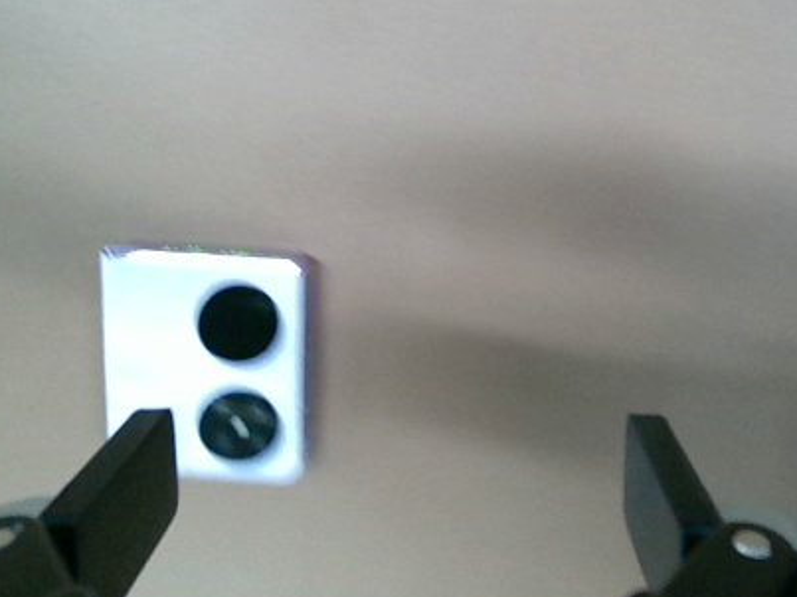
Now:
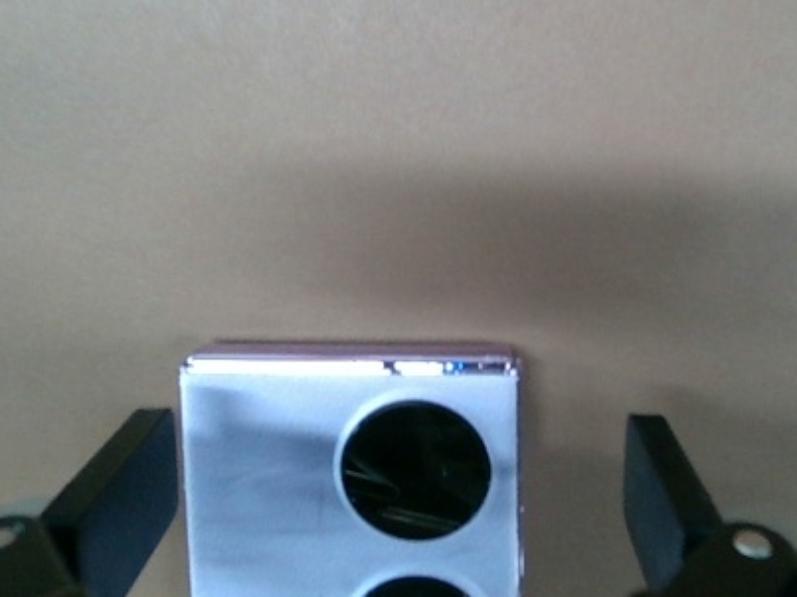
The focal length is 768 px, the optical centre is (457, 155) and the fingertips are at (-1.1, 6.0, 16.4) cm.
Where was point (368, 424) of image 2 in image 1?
[218, 299]
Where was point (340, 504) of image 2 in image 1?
[195, 339]
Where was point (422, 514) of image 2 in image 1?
[239, 348]
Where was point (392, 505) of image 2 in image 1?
[223, 341]
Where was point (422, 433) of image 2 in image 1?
[241, 302]
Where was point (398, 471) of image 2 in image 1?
[228, 322]
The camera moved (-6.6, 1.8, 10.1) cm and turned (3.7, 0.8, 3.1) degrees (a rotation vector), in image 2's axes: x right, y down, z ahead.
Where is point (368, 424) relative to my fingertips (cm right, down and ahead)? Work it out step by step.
Match in image 1: (218, 299)
Lens distortion: small
Without the rotation = (218, 299) rotated by (-3.7, -0.8, -3.1) degrees = (212, 365)
Parallax in x = 212 - 368 = -156 px
Pixels from centre = 212 - 457 = -245 px
Depth = (focal length * move right - pixels from centre * move ahead) / parallax = (768 * (-6.6) - (-245) * 10.1) / (-156) = (-5068.8 - (-2474.5)) / (-156) = -2594.3 / (-156) = 16.6 cm
Right of the camera = (x - centre x) * depth / focal length = (368 - 457) * 16.6 / 768 = -1.9 cm
Down from the camera = (y - centre y) * depth / focal length = (424 - 155) * 16.6 / 768 = 5.8 cm
Offset = (right, down, depth) - fingertips = (-1.9, 5.8, 16.6) - (-1.1, 6.0, 16.4) = (-0.8, -0.2, 0.2) cm
Would closing now pinch that exact spot? yes
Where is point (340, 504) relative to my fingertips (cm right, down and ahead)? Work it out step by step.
Match in image 1: (195, 339)
Lens distortion: small
Without the rotation = (195, 339) rotated by (-3.7, -0.8, -3.1) degrees = (190, 408)
Parallax in x = 190 - 340 = -150 px
Pixels from centre = 190 - 457 = -267 px
Depth = (focal length * move right - pixels from centre * move ahead) / parallax = (768 * (-6.6) - (-267) * 10.1) / (-150) = (-5068.8 - (-2696.7)) / (-150) = -2372.1 / (-150) = 15.8 cm
Right of the camera = (x - centre x) * depth / focal length = (340 - 457) * 15.8 / 768 = -2.4 cm
Down from the camera = (y - centre y) * depth / focal length = (504 - 155) * 15.8 / 768 = 7.2 cm
Offset = (right, down, depth) - fingertips = (-2.4, 7.2, 15.8) - (-1.1, 6.0, 16.4) = (-1.3, 1.2, -0.6) cm
Would closing now pinch that exact spot? maybe
